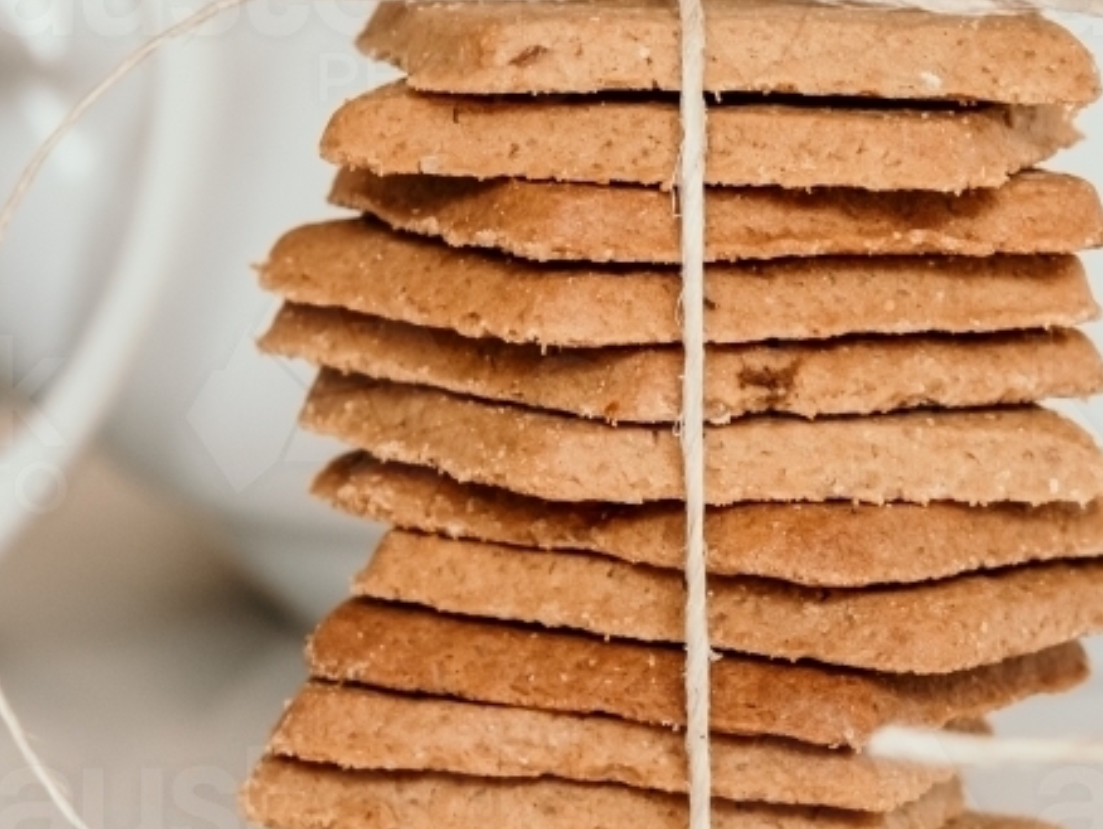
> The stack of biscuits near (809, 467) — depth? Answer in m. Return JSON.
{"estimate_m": 0.363}
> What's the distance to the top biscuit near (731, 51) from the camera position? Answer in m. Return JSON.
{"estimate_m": 0.363}
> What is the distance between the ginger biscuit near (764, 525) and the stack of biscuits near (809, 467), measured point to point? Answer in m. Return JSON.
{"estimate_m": 0.006}
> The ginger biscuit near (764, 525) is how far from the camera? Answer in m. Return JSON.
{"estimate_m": 0.365}
